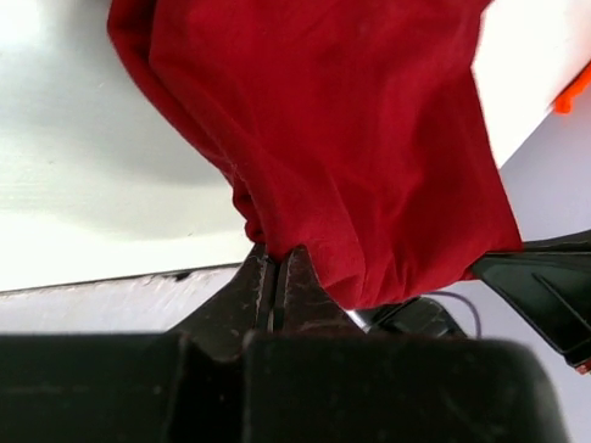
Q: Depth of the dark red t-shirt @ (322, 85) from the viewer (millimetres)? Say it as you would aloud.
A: two hundred forty-three millimetres
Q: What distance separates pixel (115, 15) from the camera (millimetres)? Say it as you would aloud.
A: one hundred seventy-three millimetres
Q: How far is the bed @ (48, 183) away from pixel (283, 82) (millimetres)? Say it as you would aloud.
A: can't see any bed
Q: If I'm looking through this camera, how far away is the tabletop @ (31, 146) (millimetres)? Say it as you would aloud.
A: two hundred four millimetres
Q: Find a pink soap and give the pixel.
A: not visible
